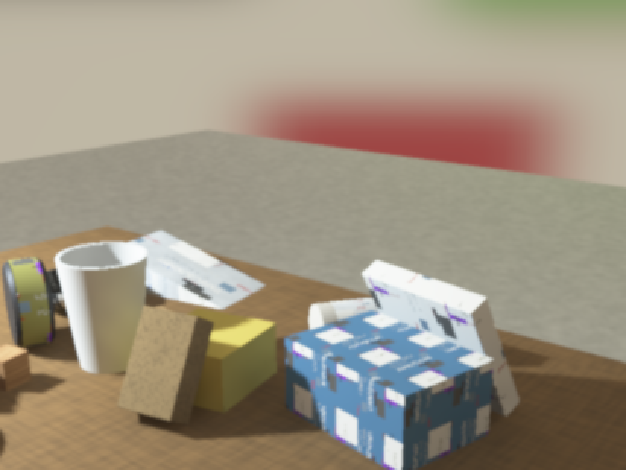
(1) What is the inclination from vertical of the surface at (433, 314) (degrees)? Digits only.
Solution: 27
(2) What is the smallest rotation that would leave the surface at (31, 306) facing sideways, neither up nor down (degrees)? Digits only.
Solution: 14
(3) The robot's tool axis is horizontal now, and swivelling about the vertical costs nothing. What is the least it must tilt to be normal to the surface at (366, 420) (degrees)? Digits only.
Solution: 0
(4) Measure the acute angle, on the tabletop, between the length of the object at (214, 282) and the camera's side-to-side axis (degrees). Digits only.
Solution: 29
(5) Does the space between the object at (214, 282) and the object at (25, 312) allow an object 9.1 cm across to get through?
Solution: Yes
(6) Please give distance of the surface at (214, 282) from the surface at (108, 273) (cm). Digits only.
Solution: 24.9
